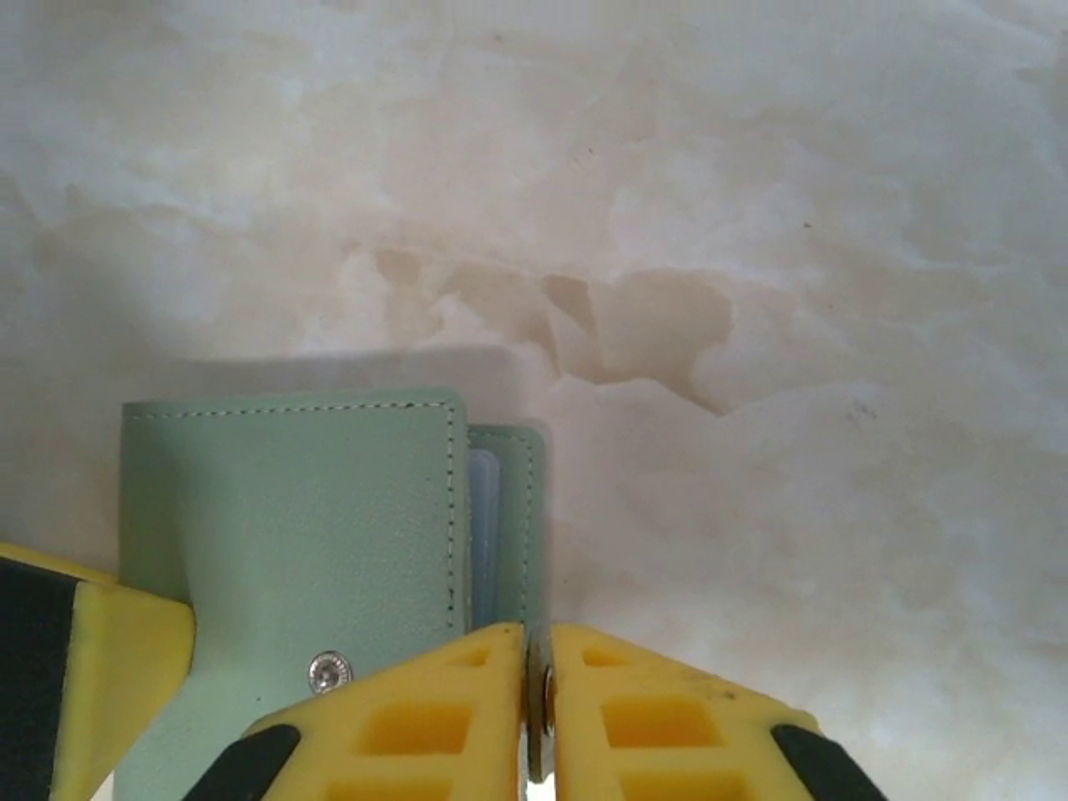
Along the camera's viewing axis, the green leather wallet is 123 mm out.
